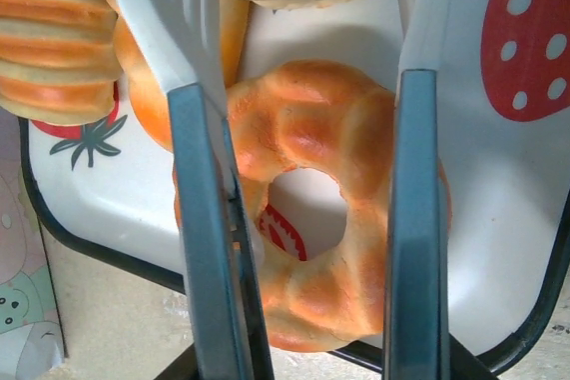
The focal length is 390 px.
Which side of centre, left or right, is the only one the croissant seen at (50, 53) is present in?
Left
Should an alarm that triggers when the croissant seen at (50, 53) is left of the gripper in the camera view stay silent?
No
